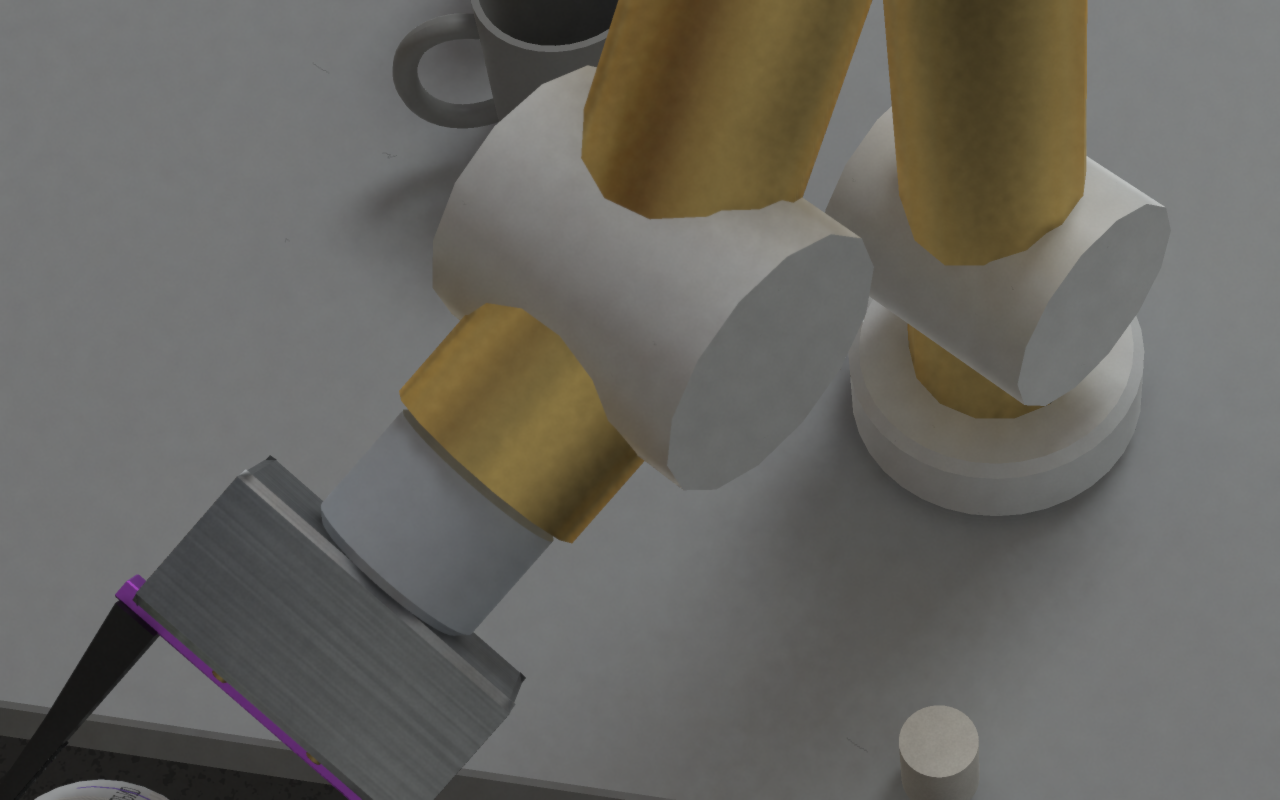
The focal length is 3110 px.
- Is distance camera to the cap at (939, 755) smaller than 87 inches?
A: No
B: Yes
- B
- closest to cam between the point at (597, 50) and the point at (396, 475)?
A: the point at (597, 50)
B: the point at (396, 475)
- B
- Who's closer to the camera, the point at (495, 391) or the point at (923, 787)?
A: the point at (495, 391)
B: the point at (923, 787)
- A
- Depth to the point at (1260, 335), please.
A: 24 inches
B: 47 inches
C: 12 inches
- B
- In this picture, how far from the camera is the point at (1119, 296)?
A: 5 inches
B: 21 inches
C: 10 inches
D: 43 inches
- D
